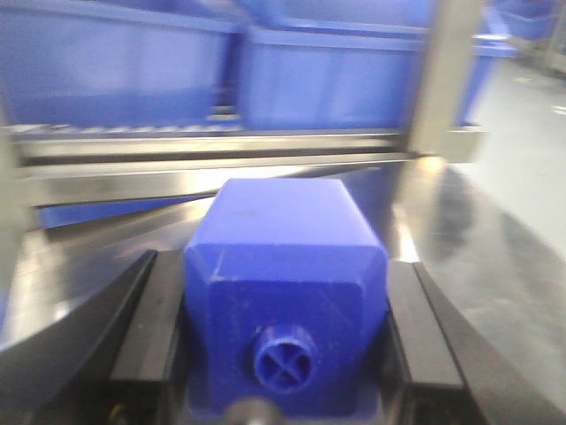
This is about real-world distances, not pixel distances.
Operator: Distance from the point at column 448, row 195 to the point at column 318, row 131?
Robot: Estimated: 0.225 metres.
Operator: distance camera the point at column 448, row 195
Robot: About 0.635 metres.
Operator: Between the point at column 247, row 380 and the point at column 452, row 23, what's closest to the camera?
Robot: It looks like the point at column 247, row 380 is nearer.
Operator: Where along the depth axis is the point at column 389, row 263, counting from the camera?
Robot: Roughly 0.106 metres.
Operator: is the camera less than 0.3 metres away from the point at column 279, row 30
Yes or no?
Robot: no
